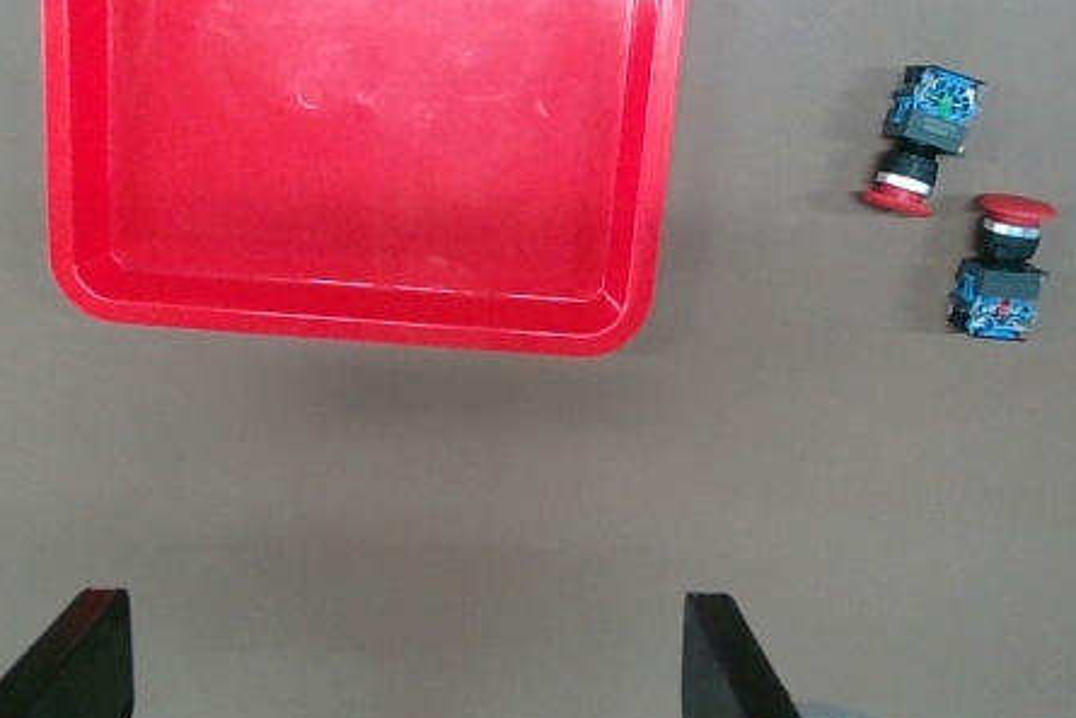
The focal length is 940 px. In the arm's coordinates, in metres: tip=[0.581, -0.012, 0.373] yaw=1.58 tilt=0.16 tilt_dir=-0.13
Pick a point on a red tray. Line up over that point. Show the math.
Red tray: pixel (363, 80)
Spot straight below the gripper: (465, 204)
Error right in the picture ≈ -0.055 m
Error up in the picture ≈ 0.071 m
Picture right, in the arm's axes = (cos(yaw), sin(yaw)) = (cos(1.58), sin(1.58)) = (-0.009, 1.000)
Picture up, in the arm's axes = (-sin(yaw), cos(yaw)) = (-1.000, -0.009)
Move = error right · picture right + error up · picture up = -0.055 · (-0.009, 1.000) + 0.071 · (-1.000, -0.009) = (-0.071, -0.056) m
New position = tip + move = (0.581, -0.012) + (-0.071, -0.056) = (0.510, -0.068) m
Length of the move = √((-0.071)² + (-0.056)²) = 0.090 m
Already lined up (within 0.02 m)? 0.090 ≥ 0.02, so no
